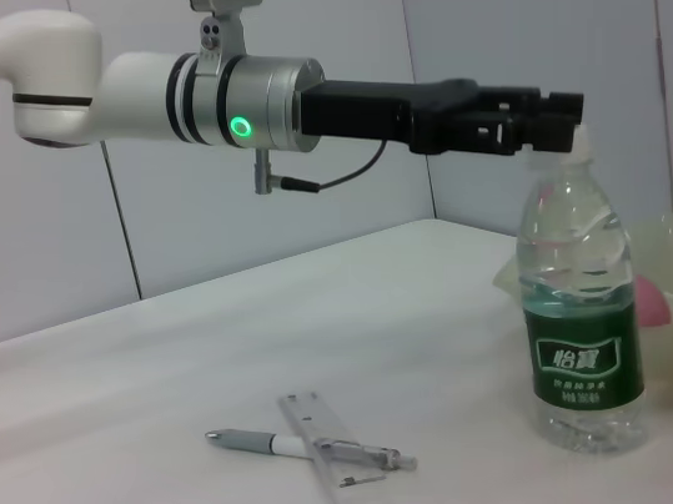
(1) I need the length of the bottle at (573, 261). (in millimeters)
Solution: 168 millimetres.
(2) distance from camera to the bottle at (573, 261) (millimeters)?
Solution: 403 millimetres.
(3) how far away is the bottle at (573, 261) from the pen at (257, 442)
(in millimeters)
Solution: 230 millimetres.
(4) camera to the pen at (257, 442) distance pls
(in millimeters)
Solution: 490 millimetres.
